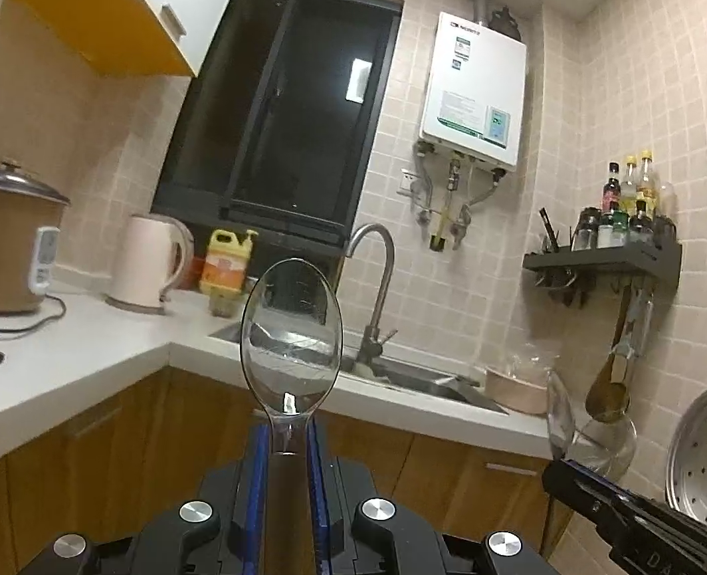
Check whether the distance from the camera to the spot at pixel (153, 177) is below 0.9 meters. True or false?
false
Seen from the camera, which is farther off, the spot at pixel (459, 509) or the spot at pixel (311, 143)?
The spot at pixel (311, 143) is the more distant one.
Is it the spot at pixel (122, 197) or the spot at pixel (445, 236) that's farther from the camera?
The spot at pixel (445, 236) is the farther one.
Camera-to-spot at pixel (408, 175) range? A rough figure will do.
I'd say 1.4 meters.
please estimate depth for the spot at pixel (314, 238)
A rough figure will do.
I'd estimate 1.4 meters.
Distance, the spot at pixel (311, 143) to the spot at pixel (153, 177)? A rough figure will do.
Somewhere around 0.6 meters.
